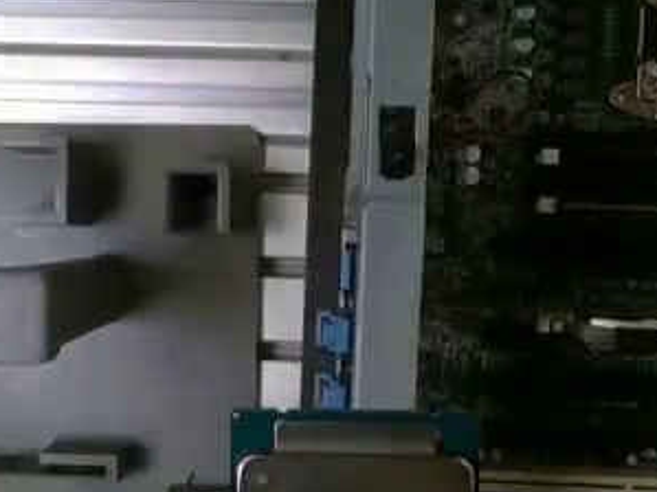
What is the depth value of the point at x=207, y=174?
36.5 centimetres.
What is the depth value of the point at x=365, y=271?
23.6 centimetres.
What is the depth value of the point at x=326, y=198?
39.1 centimetres.
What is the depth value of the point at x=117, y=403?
40.2 centimetres.
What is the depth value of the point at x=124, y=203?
40.1 centimetres.
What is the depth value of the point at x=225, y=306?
40.2 centimetres.
